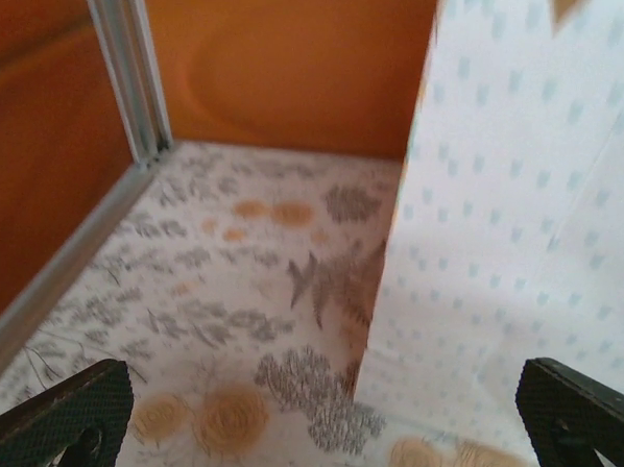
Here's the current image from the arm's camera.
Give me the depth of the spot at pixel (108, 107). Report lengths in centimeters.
44.9cm.
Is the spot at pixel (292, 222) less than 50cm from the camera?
Yes.
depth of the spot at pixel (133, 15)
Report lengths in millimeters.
428mm.
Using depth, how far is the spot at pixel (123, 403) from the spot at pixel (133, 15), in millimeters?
452mm.
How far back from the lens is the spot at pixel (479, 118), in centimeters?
12.2cm.
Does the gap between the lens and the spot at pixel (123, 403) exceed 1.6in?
Yes.
